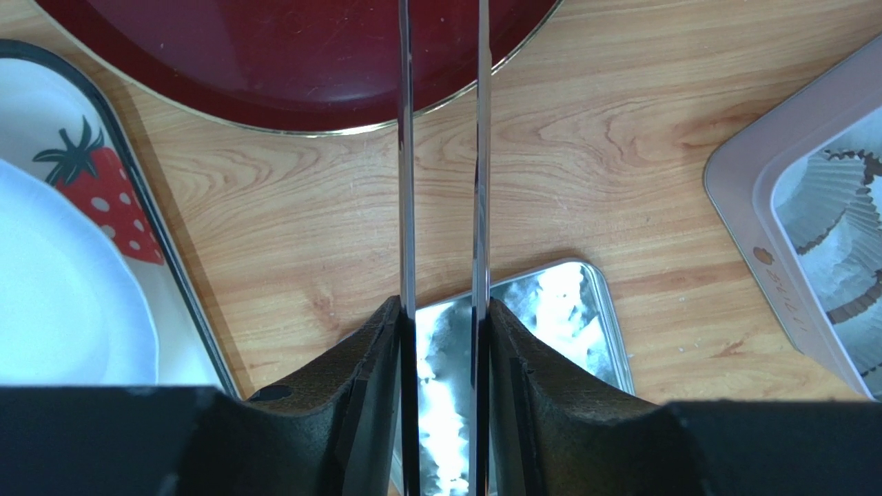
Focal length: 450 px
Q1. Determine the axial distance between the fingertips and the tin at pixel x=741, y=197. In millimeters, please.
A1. Close to 95 millimeters.

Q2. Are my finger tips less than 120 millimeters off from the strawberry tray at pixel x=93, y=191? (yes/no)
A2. No.

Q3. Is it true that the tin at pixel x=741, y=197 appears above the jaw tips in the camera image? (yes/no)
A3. Yes.

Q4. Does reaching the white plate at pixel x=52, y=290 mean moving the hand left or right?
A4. Confirmed: left.

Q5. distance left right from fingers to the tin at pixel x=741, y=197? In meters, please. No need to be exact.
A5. 0.16 meters right or so.

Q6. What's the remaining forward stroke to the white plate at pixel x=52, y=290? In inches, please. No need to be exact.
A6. About 3 inches along the axis.

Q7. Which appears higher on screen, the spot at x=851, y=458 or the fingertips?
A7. In the 2D image, the fingertips appear higher than the spot at x=851, y=458.

